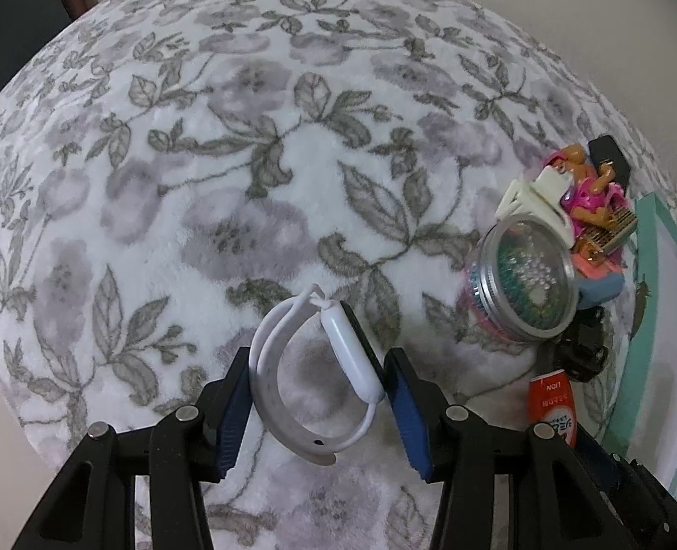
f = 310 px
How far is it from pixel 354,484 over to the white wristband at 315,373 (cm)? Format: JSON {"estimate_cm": 6.4}
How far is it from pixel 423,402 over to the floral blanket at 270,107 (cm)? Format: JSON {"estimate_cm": 20.0}
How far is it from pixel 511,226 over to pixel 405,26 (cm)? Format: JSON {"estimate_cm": 25.0}
